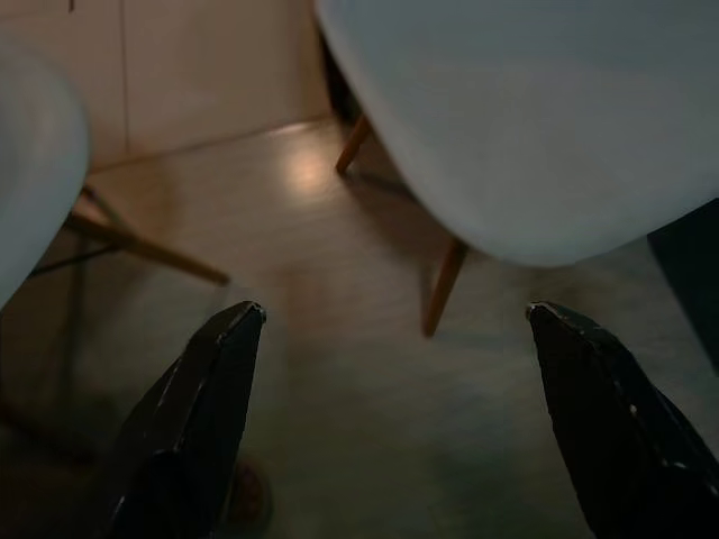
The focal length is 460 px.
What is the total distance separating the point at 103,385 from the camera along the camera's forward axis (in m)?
0.798

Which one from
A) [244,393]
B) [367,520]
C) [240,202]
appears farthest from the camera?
[240,202]

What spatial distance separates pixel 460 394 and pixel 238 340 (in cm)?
74.0

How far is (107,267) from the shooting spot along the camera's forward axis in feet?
2.748

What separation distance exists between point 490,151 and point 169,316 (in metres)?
0.643

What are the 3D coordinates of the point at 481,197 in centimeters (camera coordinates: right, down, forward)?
(9.9, -5.9, 37.8)

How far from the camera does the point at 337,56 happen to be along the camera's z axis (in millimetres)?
407

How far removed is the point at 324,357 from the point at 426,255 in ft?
0.833

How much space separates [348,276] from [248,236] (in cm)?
19.8

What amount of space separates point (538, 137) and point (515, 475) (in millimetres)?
592

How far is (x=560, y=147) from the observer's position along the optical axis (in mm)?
393

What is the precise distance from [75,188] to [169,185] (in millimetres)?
491

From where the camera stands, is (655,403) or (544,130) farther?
(544,130)

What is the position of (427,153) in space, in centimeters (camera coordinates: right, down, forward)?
(5.5, -9.8, 38.7)

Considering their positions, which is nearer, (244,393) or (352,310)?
(244,393)

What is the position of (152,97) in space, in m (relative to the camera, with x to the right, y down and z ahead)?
(-0.450, -0.368, 0.971)

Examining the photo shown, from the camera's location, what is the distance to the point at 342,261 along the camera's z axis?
81.7 centimetres

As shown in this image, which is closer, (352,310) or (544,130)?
(544,130)

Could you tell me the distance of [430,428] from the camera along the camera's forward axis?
0.772 meters

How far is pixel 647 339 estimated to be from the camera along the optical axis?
2.501 ft

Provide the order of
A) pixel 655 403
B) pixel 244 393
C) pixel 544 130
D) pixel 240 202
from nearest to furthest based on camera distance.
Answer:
pixel 655 403 → pixel 244 393 → pixel 544 130 → pixel 240 202

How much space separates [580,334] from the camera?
89 millimetres

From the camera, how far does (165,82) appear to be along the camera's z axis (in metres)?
0.987
